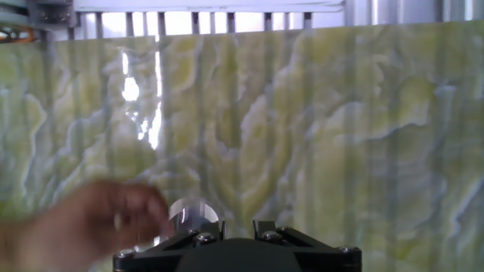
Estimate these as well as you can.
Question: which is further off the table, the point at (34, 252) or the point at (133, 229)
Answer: point at (34, 252)

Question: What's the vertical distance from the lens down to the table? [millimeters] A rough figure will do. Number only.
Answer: 356

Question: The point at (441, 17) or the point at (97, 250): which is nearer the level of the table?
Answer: point at (441, 17)

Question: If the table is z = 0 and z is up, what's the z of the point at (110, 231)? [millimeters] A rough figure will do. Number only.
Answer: 137

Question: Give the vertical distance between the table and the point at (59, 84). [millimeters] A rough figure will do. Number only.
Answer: 0

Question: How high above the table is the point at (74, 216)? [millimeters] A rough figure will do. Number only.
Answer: 149

